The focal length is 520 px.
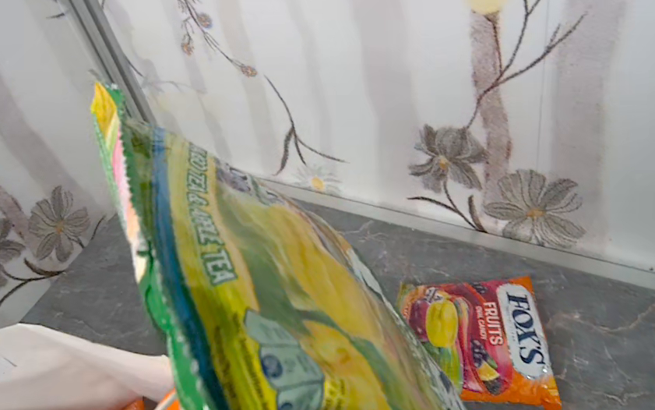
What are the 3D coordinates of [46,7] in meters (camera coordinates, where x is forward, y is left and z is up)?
(0.659, 0.386, 0.253)

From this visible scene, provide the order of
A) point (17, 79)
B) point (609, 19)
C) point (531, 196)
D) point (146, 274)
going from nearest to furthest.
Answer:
1. point (146, 274)
2. point (609, 19)
3. point (531, 196)
4. point (17, 79)

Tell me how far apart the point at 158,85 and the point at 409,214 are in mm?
405

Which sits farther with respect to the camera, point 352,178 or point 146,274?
point 352,178

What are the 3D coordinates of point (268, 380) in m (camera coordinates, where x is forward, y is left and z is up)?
(0.092, 0.011, -0.028)

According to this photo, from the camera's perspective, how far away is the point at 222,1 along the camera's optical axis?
609 millimetres

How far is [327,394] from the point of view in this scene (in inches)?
3.91

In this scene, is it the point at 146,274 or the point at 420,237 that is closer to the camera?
the point at 146,274

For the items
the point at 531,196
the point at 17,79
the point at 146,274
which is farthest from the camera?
the point at 17,79

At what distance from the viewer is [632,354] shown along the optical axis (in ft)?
1.746

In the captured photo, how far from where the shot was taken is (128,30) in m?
0.712

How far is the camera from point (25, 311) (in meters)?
0.726

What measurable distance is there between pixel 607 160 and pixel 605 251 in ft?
0.373

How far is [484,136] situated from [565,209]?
10.8 cm

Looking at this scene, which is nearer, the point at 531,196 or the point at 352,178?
the point at 531,196

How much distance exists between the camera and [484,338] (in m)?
0.520

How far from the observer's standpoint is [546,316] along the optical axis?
1.867ft

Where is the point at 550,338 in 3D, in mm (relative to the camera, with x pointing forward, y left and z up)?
(552, -207, -117)

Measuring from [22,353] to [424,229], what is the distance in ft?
1.507

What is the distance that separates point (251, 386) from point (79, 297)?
693 millimetres

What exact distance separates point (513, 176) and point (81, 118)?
0.586m

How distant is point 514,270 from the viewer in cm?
60.8

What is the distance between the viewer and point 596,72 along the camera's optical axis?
1.582 ft
